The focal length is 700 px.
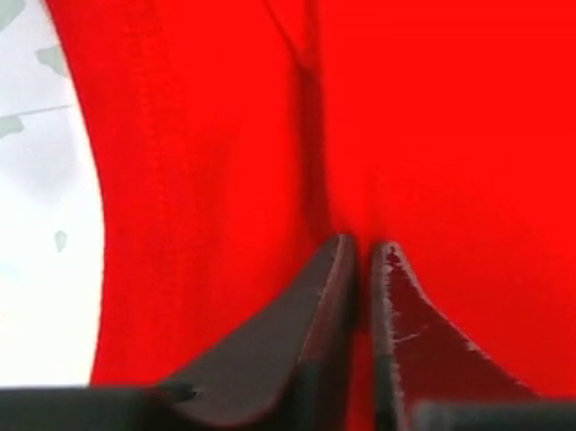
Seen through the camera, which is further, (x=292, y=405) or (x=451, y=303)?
(x=451, y=303)

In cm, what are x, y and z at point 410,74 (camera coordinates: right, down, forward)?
(2.8, -3.2, 15.4)

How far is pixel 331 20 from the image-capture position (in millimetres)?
154

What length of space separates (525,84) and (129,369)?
113 mm

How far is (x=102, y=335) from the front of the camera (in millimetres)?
177

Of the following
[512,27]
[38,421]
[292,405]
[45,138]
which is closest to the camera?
[38,421]

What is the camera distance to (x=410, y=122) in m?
0.155

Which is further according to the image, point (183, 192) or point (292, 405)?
point (183, 192)

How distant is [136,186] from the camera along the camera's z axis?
0.168 m

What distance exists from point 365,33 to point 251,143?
3.7 cm

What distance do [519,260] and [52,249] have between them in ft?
0.361

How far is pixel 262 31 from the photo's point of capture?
0.165 m

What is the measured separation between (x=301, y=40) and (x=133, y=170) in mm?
49

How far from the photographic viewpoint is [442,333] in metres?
0.094

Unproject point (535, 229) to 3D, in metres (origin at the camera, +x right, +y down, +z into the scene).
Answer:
(0.057, 0.004, 0.155)

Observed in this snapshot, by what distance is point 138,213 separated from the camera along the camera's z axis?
169 millimetres

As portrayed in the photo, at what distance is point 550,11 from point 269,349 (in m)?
0.106

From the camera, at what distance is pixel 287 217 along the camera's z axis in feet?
0.543

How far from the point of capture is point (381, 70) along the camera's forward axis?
15.5cm

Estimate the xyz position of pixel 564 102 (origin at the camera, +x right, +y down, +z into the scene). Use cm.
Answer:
(6.3, -2.6, 15.1)

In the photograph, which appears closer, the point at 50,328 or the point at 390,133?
the point at 390,133

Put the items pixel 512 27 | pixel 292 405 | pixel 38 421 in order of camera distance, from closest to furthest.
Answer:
pixel 38 421 → pixel 292 405 → pixel 512 27

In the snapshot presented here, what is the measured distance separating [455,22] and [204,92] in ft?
0.197
